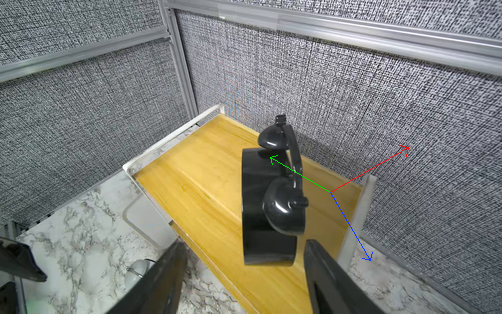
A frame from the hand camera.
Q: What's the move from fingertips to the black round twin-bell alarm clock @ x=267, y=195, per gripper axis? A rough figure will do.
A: right 17 mm, up 1 mm and forward 42 mm
